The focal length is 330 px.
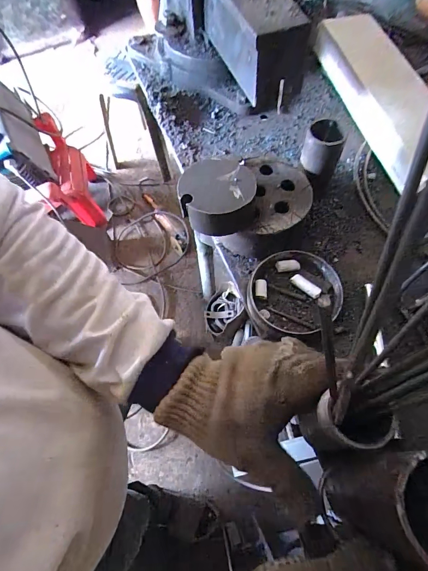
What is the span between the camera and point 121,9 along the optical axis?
1.84m

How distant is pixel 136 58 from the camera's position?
0.52 metres

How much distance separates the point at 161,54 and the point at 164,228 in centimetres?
98.3

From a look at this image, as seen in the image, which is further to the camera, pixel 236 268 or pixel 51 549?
pixel 236 268

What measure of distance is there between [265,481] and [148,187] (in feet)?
5.00

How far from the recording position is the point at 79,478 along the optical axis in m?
0.22

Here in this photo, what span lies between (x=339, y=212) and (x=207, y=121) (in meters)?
0.23

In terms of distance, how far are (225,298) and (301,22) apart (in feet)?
3.08

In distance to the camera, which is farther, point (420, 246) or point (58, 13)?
point (58, 13)

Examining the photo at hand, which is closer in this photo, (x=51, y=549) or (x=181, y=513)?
(x=51, y=549)

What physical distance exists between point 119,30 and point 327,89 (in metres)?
2.01

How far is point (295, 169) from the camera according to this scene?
14.50 inches

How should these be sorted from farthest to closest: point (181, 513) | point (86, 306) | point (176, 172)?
1. point (176, 172)
2. point (181, 513)
3. point (86, 306)

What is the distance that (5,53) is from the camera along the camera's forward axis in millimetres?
2053

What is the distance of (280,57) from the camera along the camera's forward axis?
0.38 m

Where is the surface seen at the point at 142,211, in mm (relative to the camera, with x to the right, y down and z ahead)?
(-330, -341, 1555)

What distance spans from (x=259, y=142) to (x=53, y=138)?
1.29 m

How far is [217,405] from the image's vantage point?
0.806 feet

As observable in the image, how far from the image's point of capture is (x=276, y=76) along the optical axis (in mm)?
411

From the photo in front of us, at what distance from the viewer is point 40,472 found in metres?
0.20

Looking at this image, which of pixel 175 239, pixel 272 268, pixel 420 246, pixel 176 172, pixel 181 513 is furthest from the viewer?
pixel 176 172

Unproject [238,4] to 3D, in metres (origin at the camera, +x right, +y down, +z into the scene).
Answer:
(0.027, -0.307, 0.369)

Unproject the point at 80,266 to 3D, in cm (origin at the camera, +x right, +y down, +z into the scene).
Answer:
(-10.7, -1.5, 26.8)
